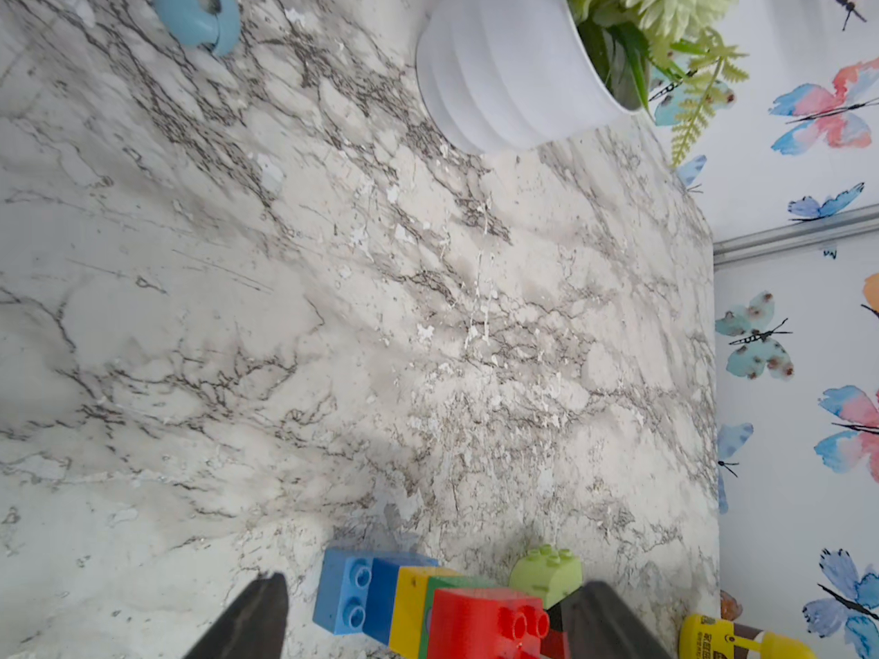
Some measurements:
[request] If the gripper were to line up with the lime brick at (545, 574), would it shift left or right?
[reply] right
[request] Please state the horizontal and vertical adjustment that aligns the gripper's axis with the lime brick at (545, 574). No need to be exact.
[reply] right by 8 cm, down by 19 cm
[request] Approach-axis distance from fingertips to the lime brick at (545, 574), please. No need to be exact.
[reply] 15 cm
